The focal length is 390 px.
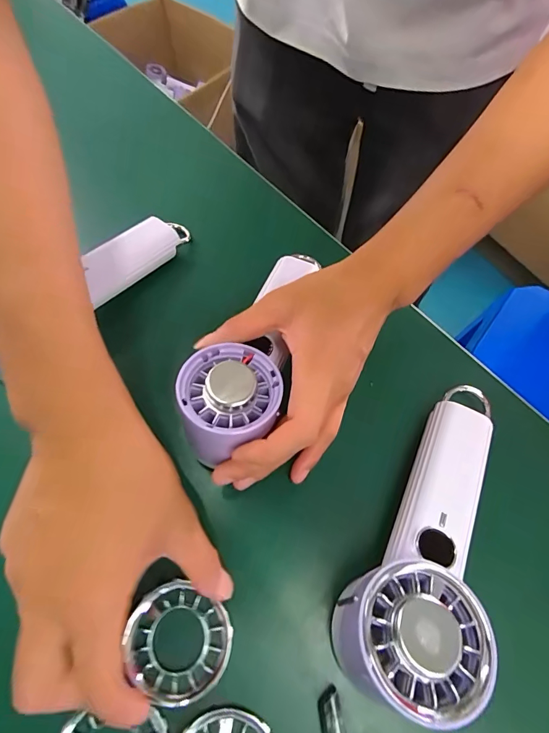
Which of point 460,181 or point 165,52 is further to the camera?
point 165,52

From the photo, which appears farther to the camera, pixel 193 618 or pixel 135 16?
pixel 135 16

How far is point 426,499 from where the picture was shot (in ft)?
0.770

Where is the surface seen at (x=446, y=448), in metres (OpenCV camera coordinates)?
(0.112, 0.053, 0.255)

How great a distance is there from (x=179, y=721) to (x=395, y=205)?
56.3cm

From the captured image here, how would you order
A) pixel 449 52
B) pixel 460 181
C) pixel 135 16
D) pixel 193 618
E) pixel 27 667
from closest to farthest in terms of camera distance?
pixel 27 667 < pixel 193 618 < pixel 460 181 < pixel 449 52 < pixel 135 16

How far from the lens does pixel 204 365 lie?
25.2 centimetres

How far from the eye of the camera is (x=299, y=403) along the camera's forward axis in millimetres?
221

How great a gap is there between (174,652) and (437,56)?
518mm

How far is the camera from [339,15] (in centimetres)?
38.1

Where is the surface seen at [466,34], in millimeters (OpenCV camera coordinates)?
(174, -301, 355)

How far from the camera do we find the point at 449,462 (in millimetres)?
249

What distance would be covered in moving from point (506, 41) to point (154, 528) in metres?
0.498

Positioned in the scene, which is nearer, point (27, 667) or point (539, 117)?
point (27, 667)

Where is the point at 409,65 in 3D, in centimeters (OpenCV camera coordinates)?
(13.0, -28.9, 37.6)

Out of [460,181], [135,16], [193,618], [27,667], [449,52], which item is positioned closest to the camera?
[27,667]

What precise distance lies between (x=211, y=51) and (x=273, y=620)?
5.367ft

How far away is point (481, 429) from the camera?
0.267m

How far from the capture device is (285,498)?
0.387 m

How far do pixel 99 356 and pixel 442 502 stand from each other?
21.2 centimetres

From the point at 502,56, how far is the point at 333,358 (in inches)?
14.44

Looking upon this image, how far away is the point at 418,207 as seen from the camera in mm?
270

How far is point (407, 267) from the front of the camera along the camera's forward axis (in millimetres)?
263
